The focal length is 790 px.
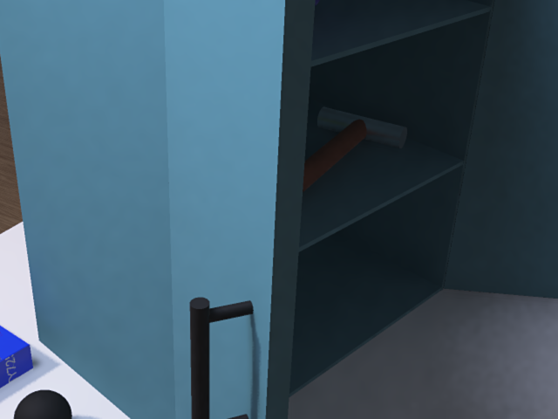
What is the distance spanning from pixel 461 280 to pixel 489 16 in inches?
13.73

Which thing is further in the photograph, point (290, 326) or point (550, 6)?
point (550, 6)

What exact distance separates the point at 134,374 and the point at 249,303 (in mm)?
366

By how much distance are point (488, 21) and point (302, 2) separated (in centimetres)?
57.2

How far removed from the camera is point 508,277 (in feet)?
3.331

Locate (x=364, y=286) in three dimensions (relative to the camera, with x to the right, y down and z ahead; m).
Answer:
(0.111, 0.100, 1.026)

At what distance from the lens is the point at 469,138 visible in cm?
92.8

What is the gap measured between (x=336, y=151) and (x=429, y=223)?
0.190 metres

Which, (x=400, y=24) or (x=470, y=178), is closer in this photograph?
(x=400, y=24)

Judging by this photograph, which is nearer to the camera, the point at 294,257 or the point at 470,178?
the point at 294,257

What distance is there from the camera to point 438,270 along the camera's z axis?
1.026 metres

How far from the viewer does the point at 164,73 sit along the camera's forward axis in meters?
0.580

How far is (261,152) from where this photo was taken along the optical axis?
395 mm

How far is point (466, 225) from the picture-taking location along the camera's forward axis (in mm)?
984

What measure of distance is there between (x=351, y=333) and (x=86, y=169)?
0.392 meters

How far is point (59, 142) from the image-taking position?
726 millimetres

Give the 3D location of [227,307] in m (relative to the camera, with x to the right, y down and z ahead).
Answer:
(-0.029, 0.055, 0.443)

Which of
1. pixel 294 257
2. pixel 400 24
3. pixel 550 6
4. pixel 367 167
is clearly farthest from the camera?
pixel 367 167

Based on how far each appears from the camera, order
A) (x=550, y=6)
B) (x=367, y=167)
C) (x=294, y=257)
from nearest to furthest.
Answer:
(x=294, y=257) → (x=550, y=6) → (x=367, y=167)

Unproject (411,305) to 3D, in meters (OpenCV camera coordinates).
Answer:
(0.167, 0.121, 0.995)

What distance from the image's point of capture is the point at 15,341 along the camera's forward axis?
2.826ft

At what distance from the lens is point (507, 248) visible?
39.15 inches

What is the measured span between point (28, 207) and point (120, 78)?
257mm
